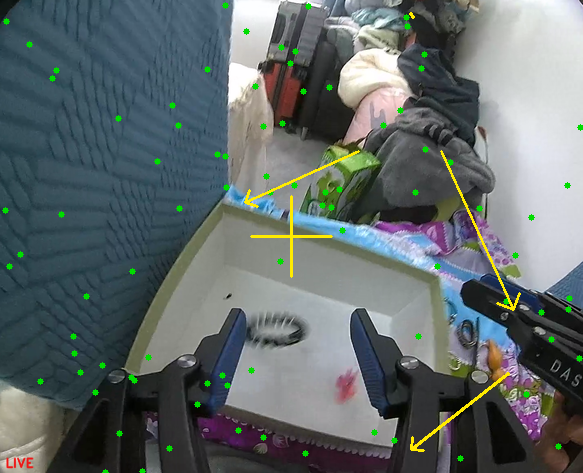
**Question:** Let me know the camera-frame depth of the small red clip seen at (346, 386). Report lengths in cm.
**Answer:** 23.4 cm

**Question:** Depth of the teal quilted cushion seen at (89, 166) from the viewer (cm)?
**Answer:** 10.2 cm

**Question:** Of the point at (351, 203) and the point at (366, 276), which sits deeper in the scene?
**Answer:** the point at (351, 203)

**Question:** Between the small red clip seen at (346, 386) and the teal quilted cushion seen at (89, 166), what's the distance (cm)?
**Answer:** 30.1 cm

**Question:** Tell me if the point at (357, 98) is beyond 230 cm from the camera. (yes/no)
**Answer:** no

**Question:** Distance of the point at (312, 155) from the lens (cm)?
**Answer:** 133.7 cm

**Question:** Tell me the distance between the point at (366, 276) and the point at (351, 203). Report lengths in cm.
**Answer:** 62.0 cm

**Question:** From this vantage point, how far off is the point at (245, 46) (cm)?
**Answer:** 152.0 cm

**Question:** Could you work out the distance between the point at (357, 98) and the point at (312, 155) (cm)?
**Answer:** 45.3 cm

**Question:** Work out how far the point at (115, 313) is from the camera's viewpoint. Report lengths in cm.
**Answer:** 14.2 cm

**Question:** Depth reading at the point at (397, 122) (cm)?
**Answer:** 68.4 cm

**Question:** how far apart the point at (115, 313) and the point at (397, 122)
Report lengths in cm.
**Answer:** 82.5 cm

